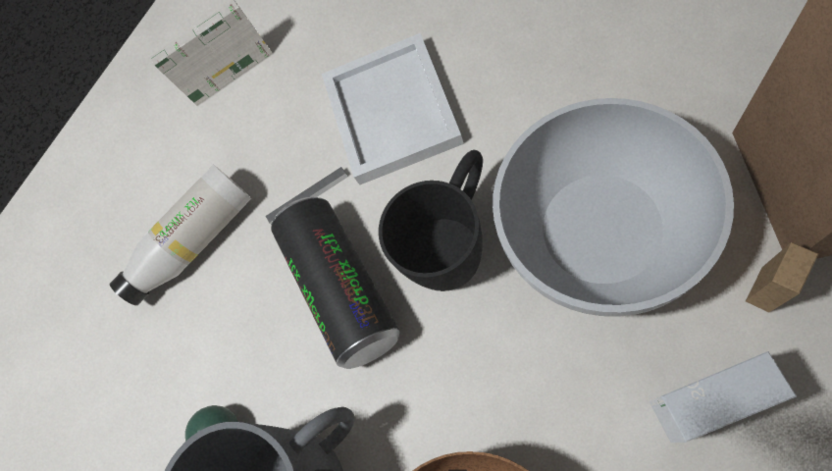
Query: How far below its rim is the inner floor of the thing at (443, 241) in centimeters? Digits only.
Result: 6.1
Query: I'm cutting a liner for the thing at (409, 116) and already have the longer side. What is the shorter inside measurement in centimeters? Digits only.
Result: 8.1
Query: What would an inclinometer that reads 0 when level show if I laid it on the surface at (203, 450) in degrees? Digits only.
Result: 89
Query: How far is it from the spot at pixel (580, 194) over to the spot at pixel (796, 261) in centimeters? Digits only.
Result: 15.7
